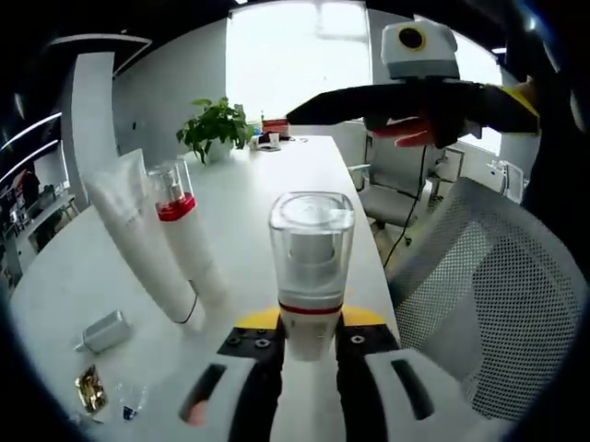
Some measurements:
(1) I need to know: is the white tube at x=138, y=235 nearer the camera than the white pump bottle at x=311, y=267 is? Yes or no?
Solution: No
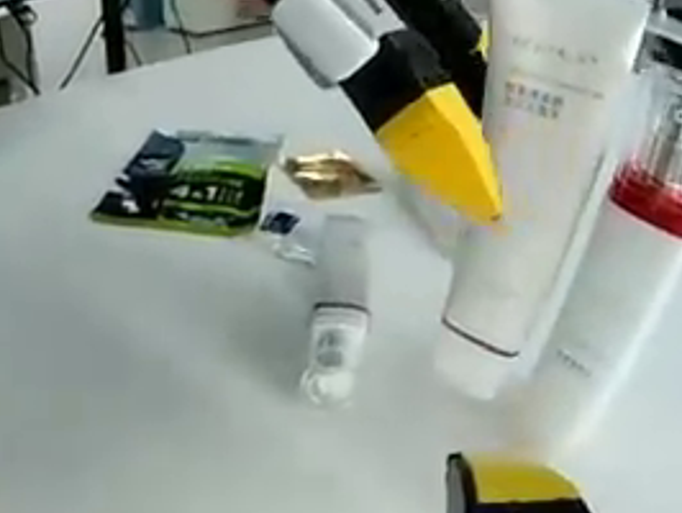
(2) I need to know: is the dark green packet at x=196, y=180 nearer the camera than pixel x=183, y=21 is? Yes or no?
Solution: Yes
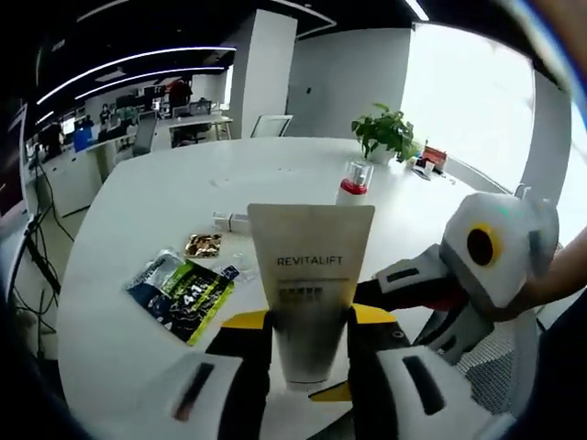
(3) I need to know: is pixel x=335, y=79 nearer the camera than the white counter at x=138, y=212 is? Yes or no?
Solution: No
